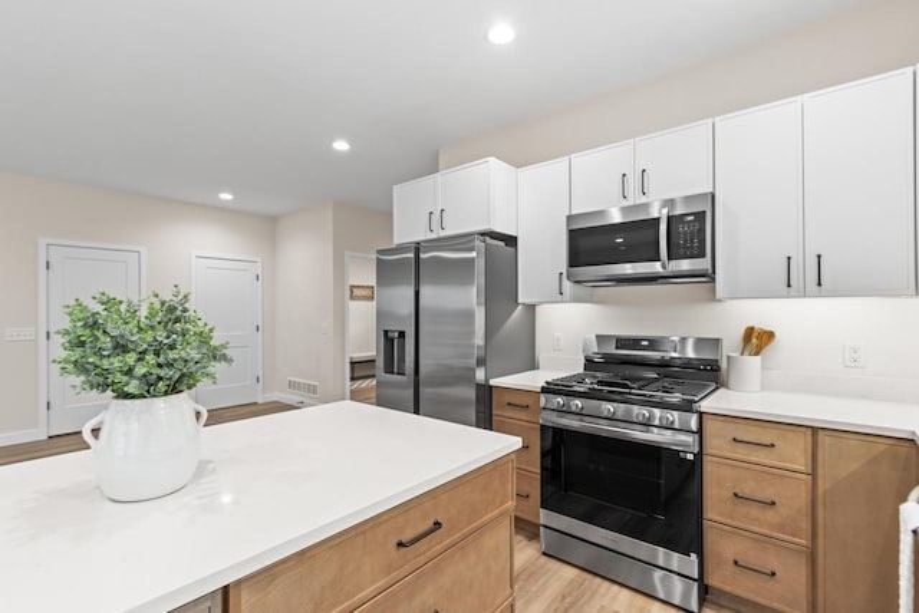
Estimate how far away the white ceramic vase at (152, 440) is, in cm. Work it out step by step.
Opposite edges: (81, 434), (202, 434)
True size ≈ 25.1 cm
Size in the image = 202 - 81 = 121 px
Focal length ≈ 440 px
Depth = focal length × true size / size in the image = 440 × 25.1 / 121 = 91.3 cm
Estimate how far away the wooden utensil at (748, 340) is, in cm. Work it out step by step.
Opposite edges: (750, 325), (743, 355)
True size ≈ 16.4 cm
Size in the image = √((750 - 743)² + (355 - 325)²) = 31 px
Depth = focal length × true size / size in the image = 440 × 16.4 / 31 = 232.8 cm
